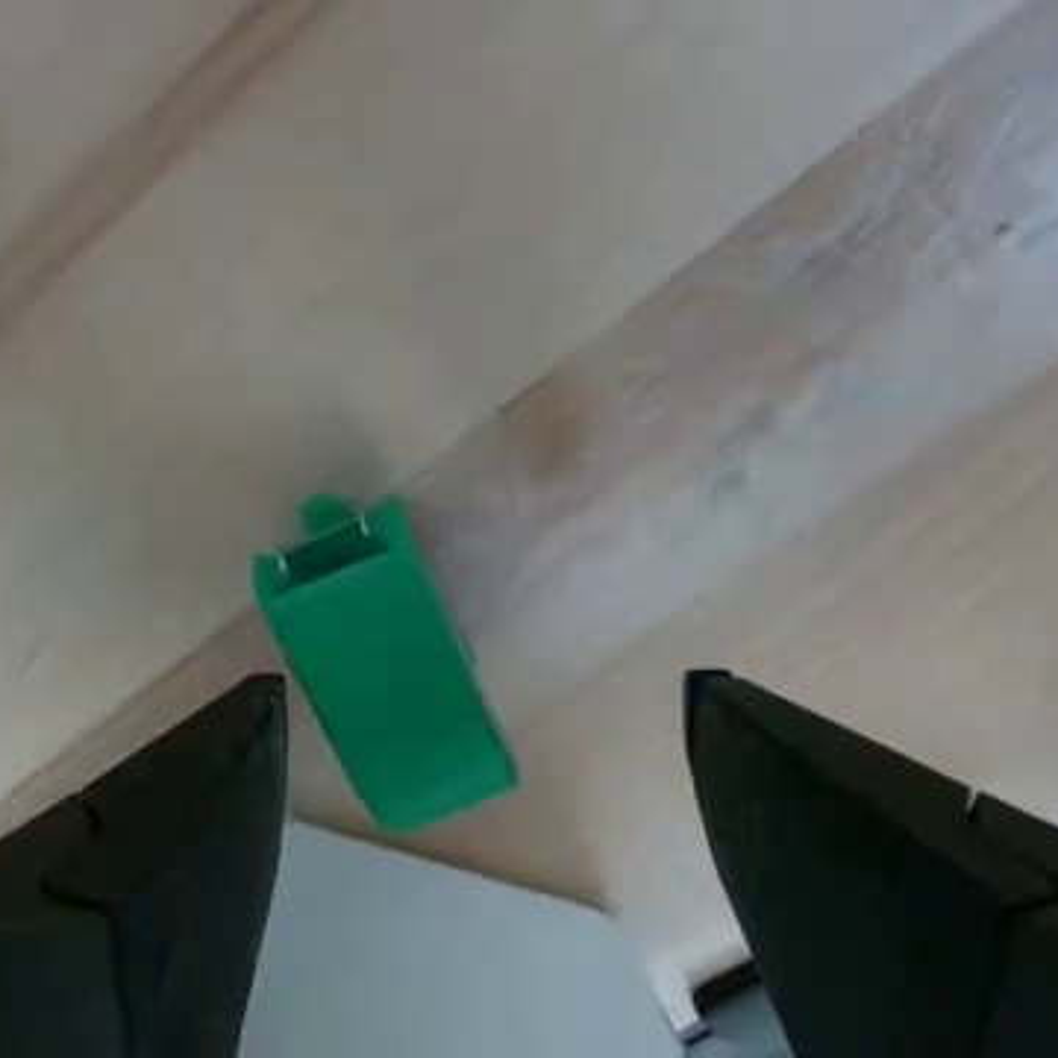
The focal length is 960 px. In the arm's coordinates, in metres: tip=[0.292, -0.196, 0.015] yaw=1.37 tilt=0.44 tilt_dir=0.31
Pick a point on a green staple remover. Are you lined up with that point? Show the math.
Green staple remover: at (386, 674)
Going straight down, the gripper lands at: (480, 697)
Error right in the image ≈ -0.011 m
Error up in the image ≈ 0.004 m
Image right, in the arm's axes = (cos(yaw), sin(yaw)) = (cos(1.37), sin(1.37)) = (0.199, 0.980)
Image up, in the arm's axes = (-sin(yaw), cos(yaw)) = (-0.980, 0.199)
Move = error right × image right + error up × image up = -0.011 × (0.199, 0.980) + 0.004 × (-0.980, 0.199) = (-0.006, -0.010) m
Target = tip + move = (0.292, -0.196) + (-0.006, -0.010) = (0.286, -0.206) m
Length of the move = √((-0.006)² + (-0.010)²) = 0.012 m
Lined up (within 0.02 m)? 0.012 < 0.02, so yes
